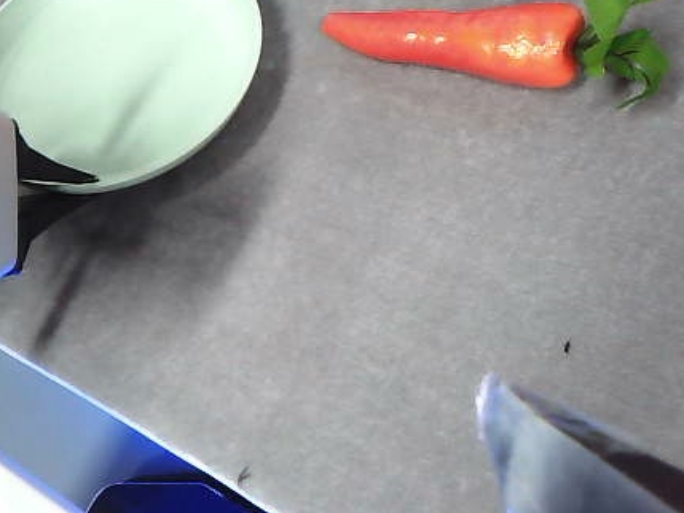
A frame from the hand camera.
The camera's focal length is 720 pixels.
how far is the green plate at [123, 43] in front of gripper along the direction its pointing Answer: 37.8 cm
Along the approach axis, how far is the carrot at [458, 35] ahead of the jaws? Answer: 27.0 cm
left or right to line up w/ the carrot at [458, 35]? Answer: right
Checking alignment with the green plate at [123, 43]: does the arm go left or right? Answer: left
